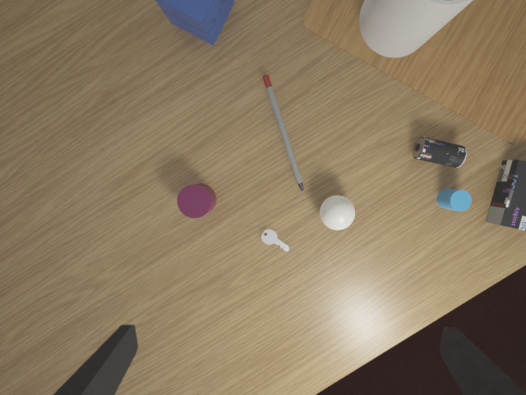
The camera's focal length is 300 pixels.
Measure the sideways offset of the cylinder near column 196, row 200 from the jaws.
A) right 95 mm B) left 95 mm
B
How far ahead of your fingertips is the ball, counting only the way the gripper faces?
A) 231 mm B) 114 mm
A
How far vertically does the pen sit from the gripper's forward line, in the gripper's own frame?
A) up 35 mm B) down 35 mm
A
Is the key within a radius of 170 mm around the gripper fingertips?
A) Yes B) No
B
How far left or right should I steer the arm to line up with the ball?
A) left 60 mm B) right 60 mm
B
